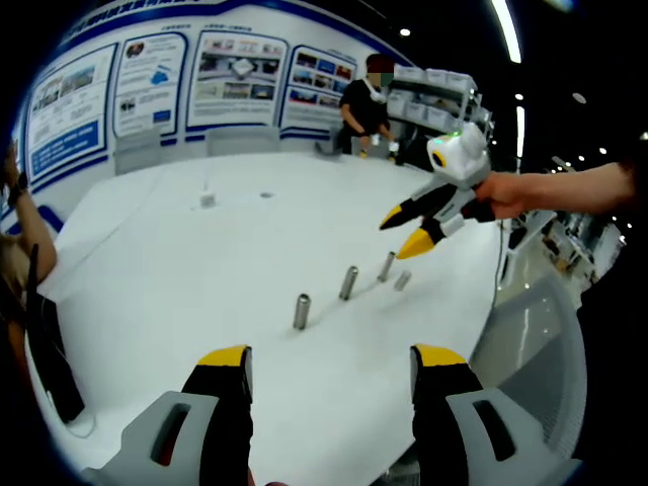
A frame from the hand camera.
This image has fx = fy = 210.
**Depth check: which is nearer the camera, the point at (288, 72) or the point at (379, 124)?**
The nearer to the camera, of the point at (288, 72) and the point at (379, 124), is the point at (379, 124).

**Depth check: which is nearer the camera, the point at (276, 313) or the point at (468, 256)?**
The nearer to the camera, of the point at (276, 313) and the point at (468, 256), is the point at (276, 313).

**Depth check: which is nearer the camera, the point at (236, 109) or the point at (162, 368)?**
The nearer to the camera, of the point at (236, 109) and the point at (162, 368), is the point at (162, 368).

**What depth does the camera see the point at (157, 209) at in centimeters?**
The z-distance from the camera to the point at (157, 209) is 41.9 cm.

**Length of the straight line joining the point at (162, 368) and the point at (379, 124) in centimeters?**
The distance of the point at (162, 368) from the point at (379, 124) is about 180.5 cm.

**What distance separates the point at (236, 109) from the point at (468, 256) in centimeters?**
Taking depth into account, the point at (236, 109) and the point at (468, 256) are 222.0 cm apart.

